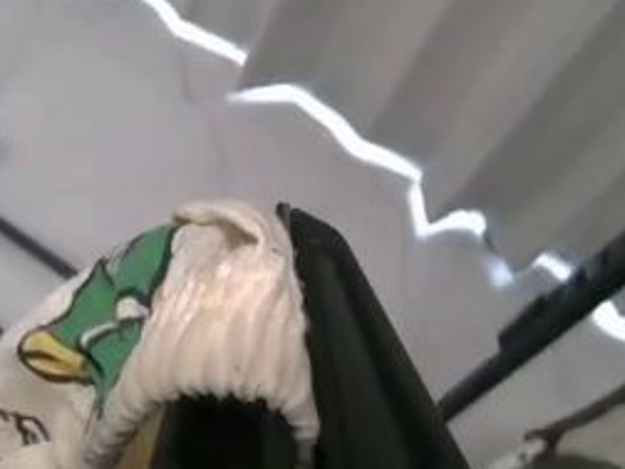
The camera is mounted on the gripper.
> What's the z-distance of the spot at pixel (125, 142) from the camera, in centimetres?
The spot at pixel (125, 142) sits about 130.8 centimetres away.
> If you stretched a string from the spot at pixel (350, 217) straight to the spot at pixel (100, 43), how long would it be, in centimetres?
54.9 centimetres or so.
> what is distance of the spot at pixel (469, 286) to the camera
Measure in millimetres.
The camera is 1444 millimetres from the spot at pixel (469, 286).
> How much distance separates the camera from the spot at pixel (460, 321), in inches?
54.5 inches.
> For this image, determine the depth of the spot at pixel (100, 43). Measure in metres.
1.423 metres or so.
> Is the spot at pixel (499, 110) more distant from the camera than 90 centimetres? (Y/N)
Y.
